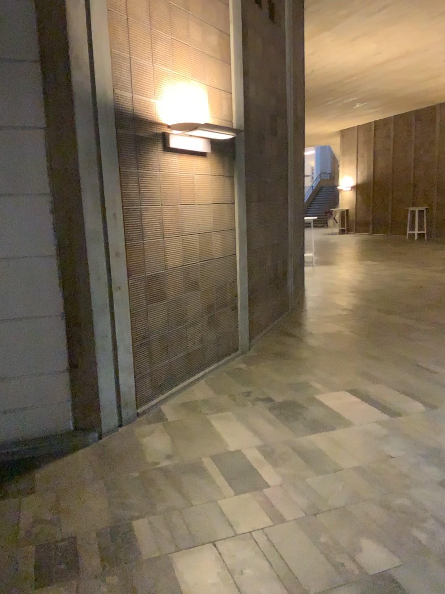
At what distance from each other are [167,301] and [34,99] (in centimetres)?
173

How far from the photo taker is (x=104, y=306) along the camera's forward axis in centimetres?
333

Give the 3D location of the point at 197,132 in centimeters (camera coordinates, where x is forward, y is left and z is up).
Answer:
(414, 21, 133)

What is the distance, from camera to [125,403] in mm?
3594

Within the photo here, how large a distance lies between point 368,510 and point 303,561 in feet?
1.71

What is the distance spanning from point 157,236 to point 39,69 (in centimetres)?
138

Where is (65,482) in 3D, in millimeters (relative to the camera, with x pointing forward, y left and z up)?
(2812, 895, -1097)

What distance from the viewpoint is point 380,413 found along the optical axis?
3.63m

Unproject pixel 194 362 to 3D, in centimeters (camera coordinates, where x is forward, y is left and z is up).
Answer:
(441, 24, -64)

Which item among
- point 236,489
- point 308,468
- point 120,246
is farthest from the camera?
point 120,246

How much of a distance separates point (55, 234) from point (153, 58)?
150cm

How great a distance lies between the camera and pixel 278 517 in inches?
96.4

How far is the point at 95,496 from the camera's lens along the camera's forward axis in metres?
2.67

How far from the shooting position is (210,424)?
3523 mm

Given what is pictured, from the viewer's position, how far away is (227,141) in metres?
4.64

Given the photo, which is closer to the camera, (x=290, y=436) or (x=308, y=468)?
(x=308, y=468)

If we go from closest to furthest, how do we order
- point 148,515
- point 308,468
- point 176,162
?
point 148,515, point 308,468, point 176,162

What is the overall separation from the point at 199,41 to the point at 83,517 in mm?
3628

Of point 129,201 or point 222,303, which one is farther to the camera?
point 222,303

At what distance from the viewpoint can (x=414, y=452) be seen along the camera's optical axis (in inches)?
120

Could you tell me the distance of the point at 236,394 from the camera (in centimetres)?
406

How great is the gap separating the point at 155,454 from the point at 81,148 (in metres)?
1.99

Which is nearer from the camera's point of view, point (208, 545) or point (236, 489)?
point (208, 545)
